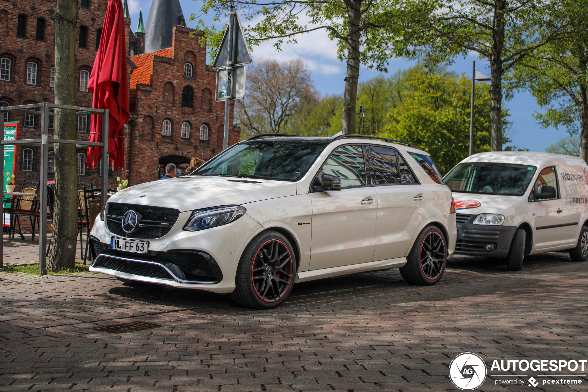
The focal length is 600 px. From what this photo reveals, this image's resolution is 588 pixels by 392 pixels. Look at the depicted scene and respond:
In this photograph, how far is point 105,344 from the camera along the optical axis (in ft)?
14.7

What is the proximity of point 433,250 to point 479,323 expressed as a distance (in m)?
2.44

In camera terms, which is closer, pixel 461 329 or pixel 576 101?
pixel 461 329

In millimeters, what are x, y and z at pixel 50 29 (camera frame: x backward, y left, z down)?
(-43219, 17472, -11980)

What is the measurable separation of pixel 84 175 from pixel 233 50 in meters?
37.0

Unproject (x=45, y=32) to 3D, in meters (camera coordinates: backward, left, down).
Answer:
(-42.94, 17.75, -11.62)

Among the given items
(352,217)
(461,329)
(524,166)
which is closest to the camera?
(461,329)

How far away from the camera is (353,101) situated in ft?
45.5

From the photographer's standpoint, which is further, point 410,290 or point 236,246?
point 410,290

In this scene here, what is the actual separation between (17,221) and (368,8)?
9516mm

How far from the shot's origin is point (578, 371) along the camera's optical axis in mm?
4191

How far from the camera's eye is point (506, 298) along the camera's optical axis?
729 cm

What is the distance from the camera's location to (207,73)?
50594 mm

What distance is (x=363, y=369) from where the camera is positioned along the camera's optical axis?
4.07 meters

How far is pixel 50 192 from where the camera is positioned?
10461 millimetres

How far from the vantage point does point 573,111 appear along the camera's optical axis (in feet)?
110

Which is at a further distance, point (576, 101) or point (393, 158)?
point (576, 101)

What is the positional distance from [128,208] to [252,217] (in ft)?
4.13

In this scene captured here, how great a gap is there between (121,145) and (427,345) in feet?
21.2

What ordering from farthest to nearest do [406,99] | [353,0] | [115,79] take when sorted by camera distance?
[406,99], [353,0], [115,79]

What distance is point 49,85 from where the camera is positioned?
43312 millimetres

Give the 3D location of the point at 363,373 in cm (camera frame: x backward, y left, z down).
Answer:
(-397, -46, 117)

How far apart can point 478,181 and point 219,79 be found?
211 inches
